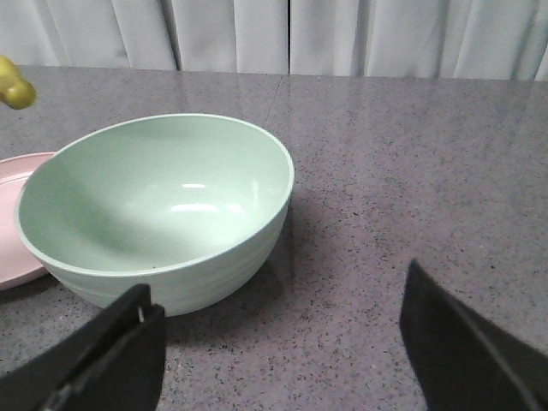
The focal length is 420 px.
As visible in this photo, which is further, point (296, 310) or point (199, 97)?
point (199, 97)

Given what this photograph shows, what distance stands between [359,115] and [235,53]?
10.30 inches

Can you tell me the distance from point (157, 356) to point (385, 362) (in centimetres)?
22.5

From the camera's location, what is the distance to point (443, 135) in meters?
0.537

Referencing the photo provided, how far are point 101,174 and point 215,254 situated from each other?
0.183 metres

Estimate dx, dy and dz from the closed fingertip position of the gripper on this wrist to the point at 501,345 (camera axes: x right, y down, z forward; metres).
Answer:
(0.039, -0.004, -0.038)

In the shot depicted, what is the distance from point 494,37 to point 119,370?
70.7 centimetres

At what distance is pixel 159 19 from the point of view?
0.694 m

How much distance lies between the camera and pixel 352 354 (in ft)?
0.981

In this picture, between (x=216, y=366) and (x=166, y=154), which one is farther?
(x=166, y=154)

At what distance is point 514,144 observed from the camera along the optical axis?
51.7 cm

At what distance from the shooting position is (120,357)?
0.291 feet

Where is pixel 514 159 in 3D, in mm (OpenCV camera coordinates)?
(279, -41, 489)

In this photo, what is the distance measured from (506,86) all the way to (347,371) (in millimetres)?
553

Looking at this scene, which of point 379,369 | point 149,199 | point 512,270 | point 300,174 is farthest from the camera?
point 300,174

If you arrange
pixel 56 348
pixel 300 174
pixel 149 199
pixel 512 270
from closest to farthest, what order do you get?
pixel 56 348
pixel 512 270
pixel 149 199
pixel 300 174

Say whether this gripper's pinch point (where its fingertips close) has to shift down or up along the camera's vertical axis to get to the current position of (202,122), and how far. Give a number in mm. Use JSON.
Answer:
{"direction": "up", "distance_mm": 100}

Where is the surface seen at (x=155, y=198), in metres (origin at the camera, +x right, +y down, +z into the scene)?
(-0.110, 0.002, 0.402)

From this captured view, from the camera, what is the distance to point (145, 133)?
0.388 meters

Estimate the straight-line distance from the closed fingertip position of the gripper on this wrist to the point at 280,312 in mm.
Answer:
221

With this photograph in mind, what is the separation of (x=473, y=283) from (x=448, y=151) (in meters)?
0.210

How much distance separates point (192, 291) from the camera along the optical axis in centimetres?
26.2

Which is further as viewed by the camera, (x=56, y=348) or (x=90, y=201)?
(x=90, y=201)

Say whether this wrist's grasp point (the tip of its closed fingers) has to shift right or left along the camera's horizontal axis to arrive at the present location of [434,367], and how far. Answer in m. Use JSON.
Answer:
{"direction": "right", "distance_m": 0.034}

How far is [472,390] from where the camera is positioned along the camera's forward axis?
79 millimetres

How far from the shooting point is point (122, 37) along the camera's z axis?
2.362 ft

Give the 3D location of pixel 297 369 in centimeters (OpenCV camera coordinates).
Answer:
(1.8, 11.9, 29.2)
